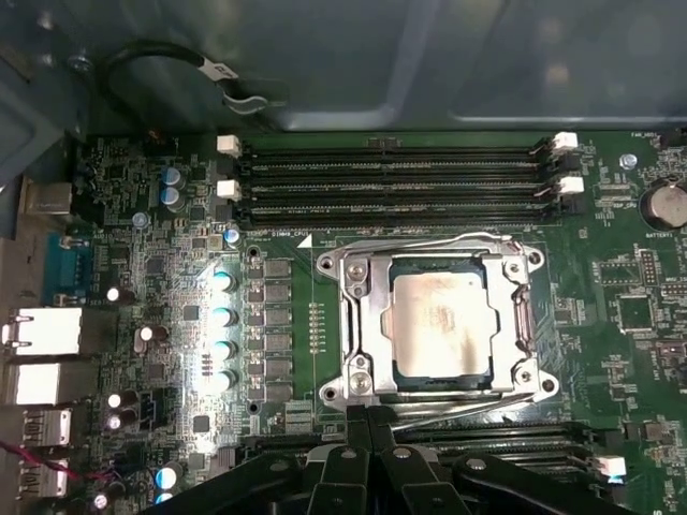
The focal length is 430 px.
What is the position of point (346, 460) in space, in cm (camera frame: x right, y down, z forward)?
(0.1, 5.0, 10.7)

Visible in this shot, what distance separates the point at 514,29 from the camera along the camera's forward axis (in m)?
0.139

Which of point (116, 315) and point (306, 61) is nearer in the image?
point (306, 61)

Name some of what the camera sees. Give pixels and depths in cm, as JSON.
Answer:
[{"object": "closed cpu cover", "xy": [374, 322], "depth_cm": 17.9}]

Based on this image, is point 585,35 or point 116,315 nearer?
point 585,35

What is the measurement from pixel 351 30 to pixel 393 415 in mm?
132

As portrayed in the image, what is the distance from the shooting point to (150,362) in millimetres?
179

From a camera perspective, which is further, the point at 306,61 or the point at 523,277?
the point at 523,277

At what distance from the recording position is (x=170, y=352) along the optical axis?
0.180 m

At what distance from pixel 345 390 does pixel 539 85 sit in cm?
14.8

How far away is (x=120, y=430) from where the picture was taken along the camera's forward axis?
0.171 m

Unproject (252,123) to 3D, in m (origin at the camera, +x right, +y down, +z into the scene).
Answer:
(-0.040, -0.063, 0.193)

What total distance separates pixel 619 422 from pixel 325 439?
5.03 inches

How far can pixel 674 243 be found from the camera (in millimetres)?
198

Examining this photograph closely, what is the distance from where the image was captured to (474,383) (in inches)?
7.02

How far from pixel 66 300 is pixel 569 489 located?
0.188m

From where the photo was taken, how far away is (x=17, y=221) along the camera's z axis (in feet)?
0.517

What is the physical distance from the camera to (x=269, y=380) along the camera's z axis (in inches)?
6.93
